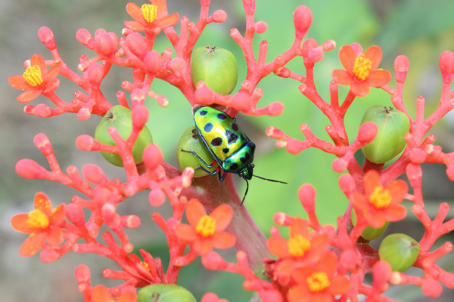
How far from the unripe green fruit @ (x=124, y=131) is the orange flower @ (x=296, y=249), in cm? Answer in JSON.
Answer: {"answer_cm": 3.5}
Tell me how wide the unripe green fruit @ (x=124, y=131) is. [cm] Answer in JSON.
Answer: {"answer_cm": 1.0}
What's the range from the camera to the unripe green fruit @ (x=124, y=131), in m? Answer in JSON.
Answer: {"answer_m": 0.097}
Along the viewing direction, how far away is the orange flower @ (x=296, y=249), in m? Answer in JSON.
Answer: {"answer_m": 0.088}
